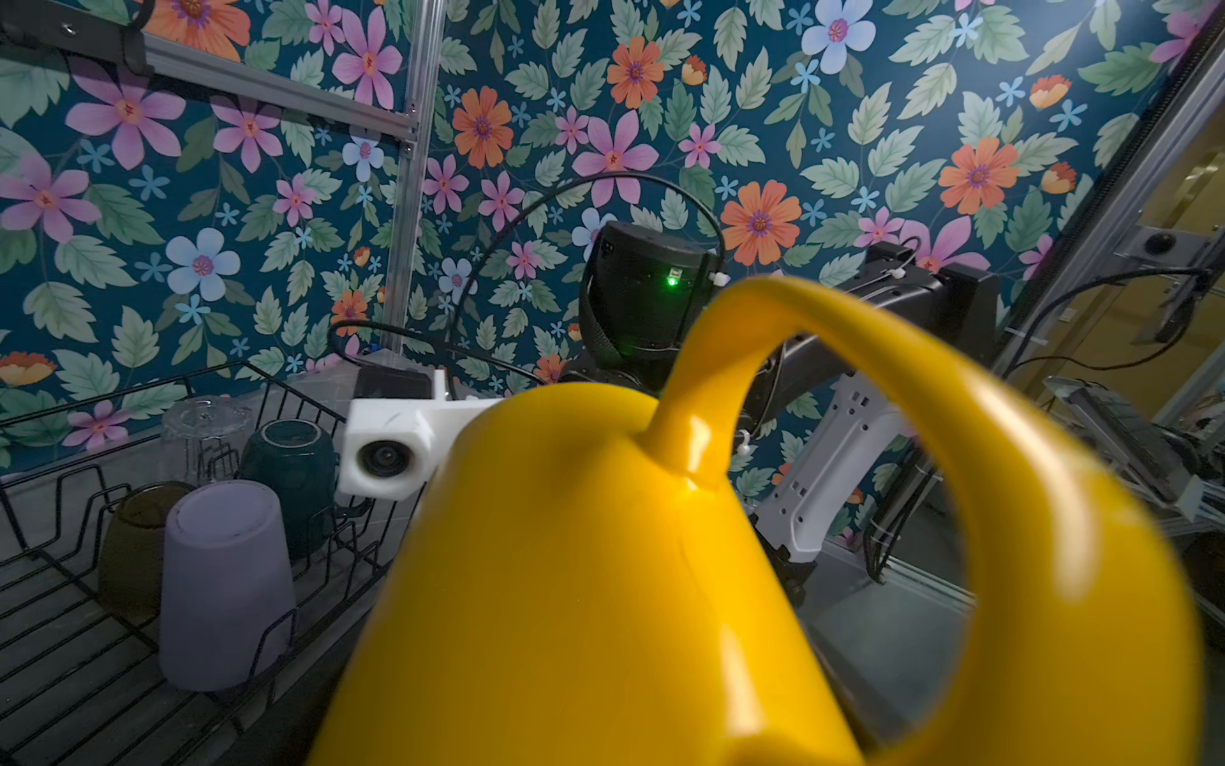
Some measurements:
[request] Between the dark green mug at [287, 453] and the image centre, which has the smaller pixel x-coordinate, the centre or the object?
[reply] the object
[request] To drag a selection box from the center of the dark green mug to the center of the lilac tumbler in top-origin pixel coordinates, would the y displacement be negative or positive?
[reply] positive
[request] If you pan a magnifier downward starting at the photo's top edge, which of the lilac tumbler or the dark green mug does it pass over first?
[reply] the dark green mug
